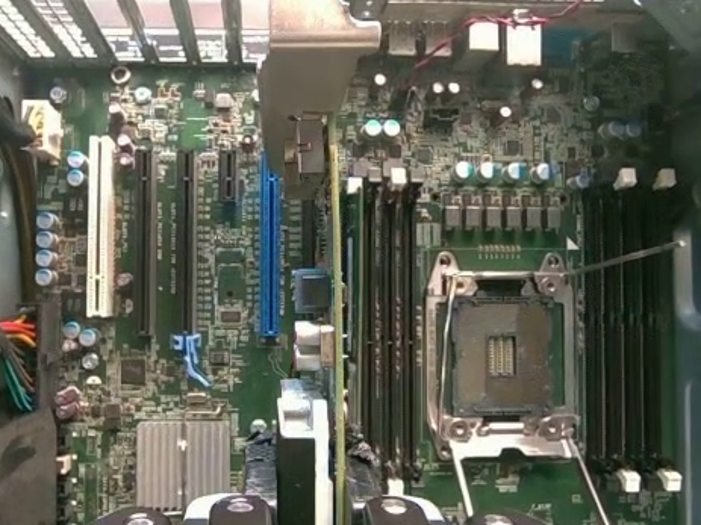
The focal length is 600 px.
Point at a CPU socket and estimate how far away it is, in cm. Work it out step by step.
Pixel: (504, 350)
Edge pixels: (500, 271), (500, 448)
Apparent size = 448 − 271 = 177 px
Real size ≈ 8.6 cm
Distance = focal length × real size / apparent size = 600 × 8.6 / 177 = 29.2 cm
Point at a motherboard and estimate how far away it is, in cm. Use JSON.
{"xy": [203, 254], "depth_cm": 29.5}
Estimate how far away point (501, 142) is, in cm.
30.3
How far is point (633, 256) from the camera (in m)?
0.25
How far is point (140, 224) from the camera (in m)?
0.29
